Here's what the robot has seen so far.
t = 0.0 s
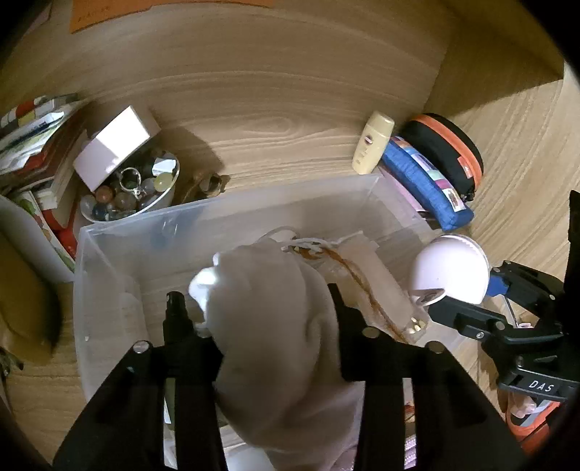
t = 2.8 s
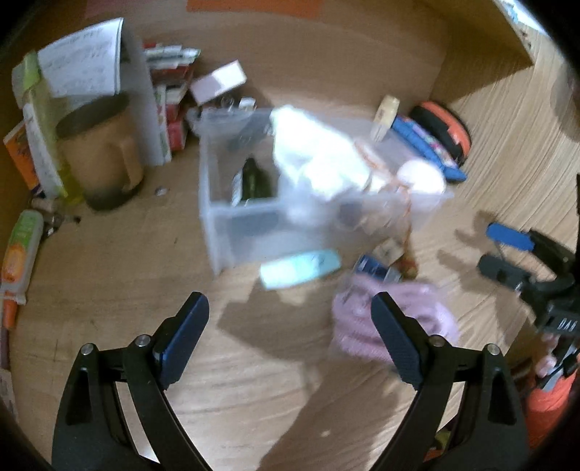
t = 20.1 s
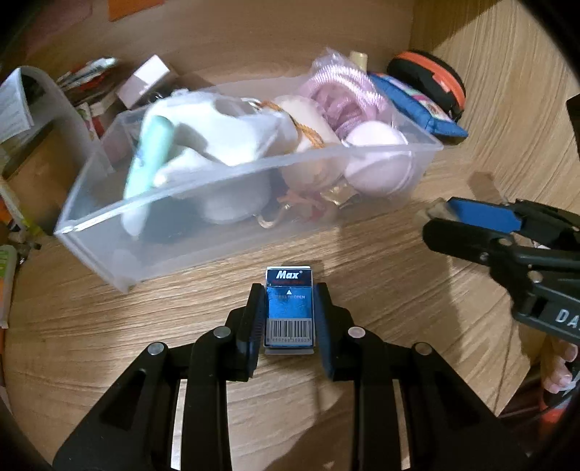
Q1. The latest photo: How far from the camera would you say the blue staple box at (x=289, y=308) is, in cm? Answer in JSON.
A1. {"estimate_cm": 11.8}

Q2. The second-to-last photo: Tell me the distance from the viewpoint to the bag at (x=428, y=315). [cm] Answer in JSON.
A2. {"estimate_cm": 15.3}

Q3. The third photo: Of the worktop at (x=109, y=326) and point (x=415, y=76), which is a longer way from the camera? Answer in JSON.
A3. {"estimate": "point (x=415, y=76)"}

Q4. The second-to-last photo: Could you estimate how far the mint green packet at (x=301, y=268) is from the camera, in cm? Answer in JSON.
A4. {"estimate_cm": 18.2}

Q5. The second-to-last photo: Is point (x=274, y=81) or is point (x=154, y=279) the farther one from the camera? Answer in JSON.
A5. {"estimate": "point (x=274, y=81)"}

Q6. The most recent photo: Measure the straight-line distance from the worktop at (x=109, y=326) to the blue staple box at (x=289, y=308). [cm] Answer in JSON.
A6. {"estimate_cm": 13.5}

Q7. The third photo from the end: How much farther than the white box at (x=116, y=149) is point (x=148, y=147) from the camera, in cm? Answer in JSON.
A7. {"estimate_cm": 4.1}

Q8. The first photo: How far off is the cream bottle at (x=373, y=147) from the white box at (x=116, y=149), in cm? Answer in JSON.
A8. {"estimate_cm": 30.7}

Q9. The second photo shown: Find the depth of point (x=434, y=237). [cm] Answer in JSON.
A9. {"estimate_cm": 26.0}

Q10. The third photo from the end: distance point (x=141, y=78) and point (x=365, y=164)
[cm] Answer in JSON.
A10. {"estimate_cm": 31.4}

